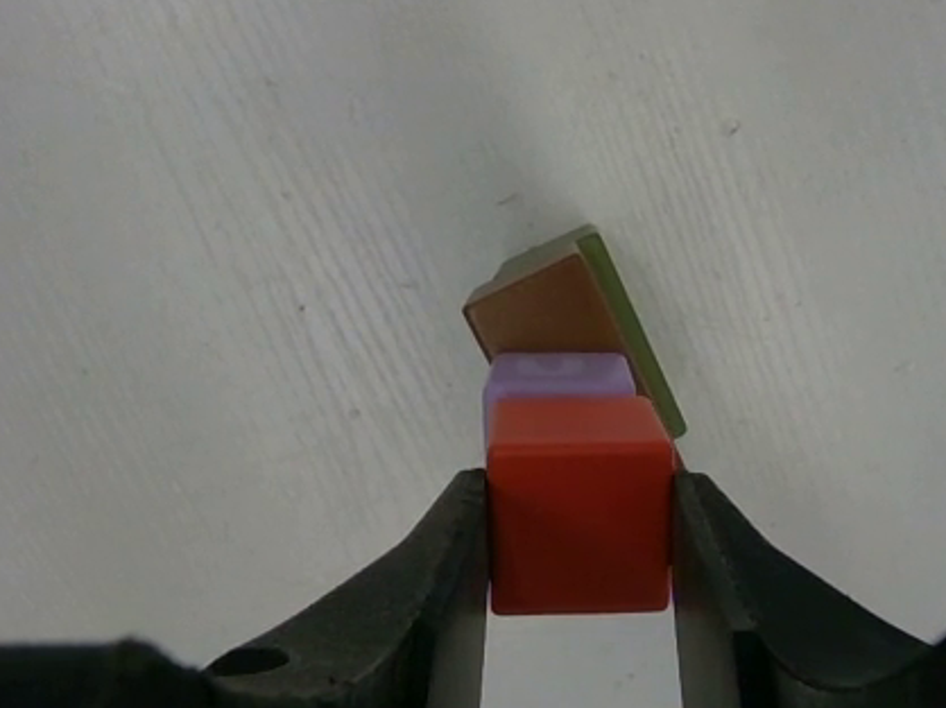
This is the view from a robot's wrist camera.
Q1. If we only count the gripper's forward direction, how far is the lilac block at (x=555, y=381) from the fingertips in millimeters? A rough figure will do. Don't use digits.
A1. Twenty-seven millimetres.

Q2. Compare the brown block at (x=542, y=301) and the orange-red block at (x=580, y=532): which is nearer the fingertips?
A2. The orange-red block.

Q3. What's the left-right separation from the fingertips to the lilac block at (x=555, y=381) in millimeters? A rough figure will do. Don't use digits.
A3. Left seven millimetres.

